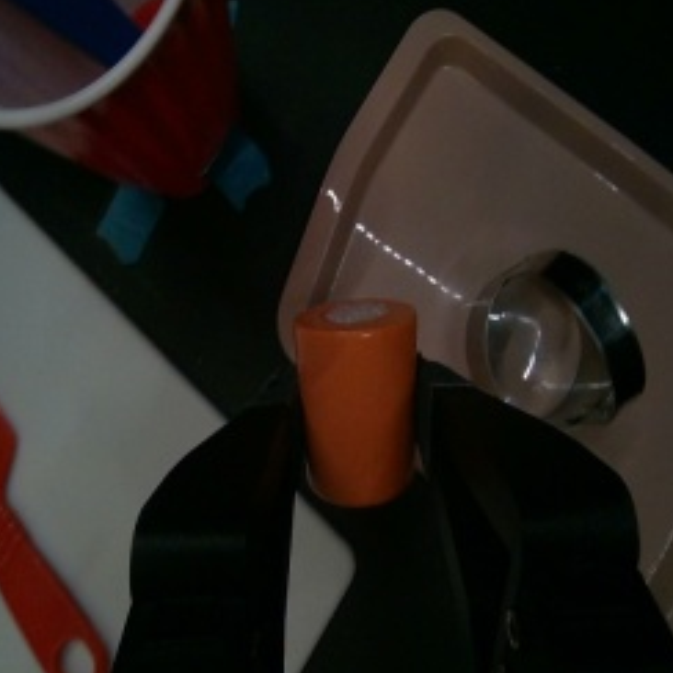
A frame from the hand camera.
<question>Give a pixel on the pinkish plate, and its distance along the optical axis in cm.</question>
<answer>464,186, 20.1 centimeters</answer>
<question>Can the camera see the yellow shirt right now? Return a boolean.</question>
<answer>False</answer>
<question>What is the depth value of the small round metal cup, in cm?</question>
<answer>Approx. 18.9 centimeters.</answer>
